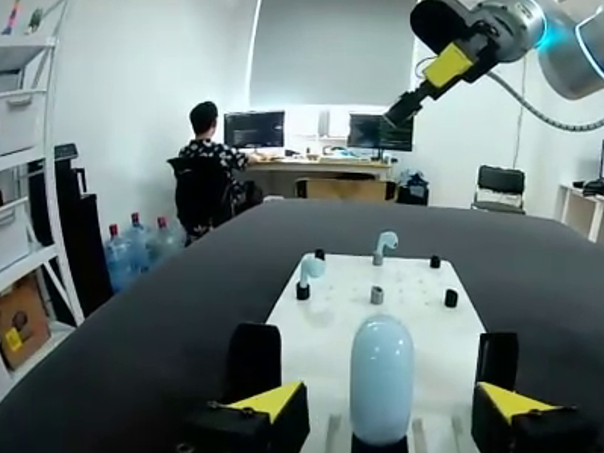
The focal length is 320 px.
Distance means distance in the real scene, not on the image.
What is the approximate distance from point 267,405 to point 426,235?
403 millimetres

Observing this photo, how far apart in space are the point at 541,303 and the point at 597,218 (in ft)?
7.79

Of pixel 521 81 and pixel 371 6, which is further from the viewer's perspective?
pixel 371 6

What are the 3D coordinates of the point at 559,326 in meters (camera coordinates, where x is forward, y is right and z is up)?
(0.188, 0.206, -0.079)

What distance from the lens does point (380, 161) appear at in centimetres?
234.7

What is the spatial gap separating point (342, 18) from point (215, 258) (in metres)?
2.95

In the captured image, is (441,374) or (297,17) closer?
(441,374)

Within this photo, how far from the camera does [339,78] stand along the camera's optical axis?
8.762 ft

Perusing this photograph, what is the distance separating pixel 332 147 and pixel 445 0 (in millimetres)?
2545

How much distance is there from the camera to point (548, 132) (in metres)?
2.13

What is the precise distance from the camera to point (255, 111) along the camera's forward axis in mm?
2946

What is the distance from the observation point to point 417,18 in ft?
0.98

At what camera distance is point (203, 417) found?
72 mm

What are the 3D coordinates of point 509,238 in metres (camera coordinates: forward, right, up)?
(0.419, 0.318, -0.012)

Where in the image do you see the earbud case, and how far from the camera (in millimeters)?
(382,379), 94 millimeters

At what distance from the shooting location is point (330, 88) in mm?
2716

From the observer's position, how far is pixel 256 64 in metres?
2.85
